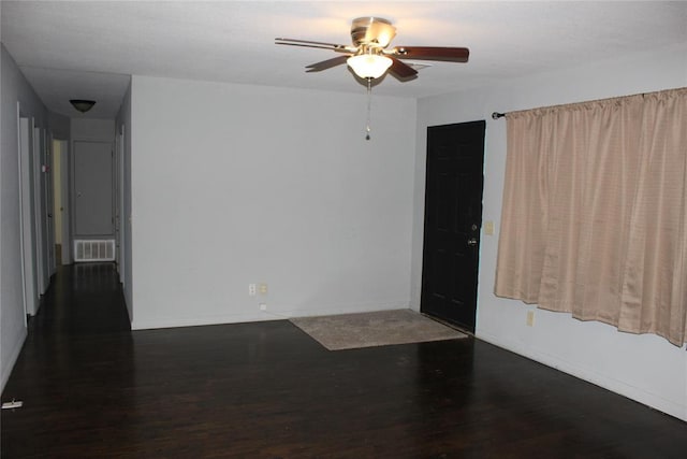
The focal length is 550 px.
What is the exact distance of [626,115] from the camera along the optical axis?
3.92 meters

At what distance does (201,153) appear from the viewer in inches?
218

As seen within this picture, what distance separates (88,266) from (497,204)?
7053 millimetres

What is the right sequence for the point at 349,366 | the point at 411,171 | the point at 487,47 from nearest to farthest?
the point at 487,47 < the point at 349,366 < the point at 411,171

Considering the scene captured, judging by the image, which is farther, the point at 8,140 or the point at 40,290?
the point at 40,290

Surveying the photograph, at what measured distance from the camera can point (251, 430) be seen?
332cm

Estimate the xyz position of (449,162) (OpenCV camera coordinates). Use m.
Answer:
(1.14, -0.71, 5.89)

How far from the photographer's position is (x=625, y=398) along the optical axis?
400cm

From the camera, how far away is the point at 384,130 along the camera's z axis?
6.32m

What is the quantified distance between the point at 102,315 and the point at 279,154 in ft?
8.56

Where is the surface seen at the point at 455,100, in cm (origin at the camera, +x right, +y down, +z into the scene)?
(117, -135, 574)

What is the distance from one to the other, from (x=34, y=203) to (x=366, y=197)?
375 centimetres

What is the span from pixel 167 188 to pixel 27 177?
161 cm

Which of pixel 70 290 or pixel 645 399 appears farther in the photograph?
pixel 70 290

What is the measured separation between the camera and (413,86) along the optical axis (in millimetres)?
5512

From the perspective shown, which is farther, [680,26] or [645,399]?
[645,399]

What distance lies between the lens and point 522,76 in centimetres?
481

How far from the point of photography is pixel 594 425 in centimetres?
355

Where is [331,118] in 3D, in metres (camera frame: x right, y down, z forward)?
(-0.14, -1.22, 6.05)

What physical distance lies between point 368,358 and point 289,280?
5.31ft

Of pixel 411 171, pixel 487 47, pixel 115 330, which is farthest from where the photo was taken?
pixel 411 171

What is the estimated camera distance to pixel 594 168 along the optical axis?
4.15 metres

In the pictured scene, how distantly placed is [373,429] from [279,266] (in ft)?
9.36
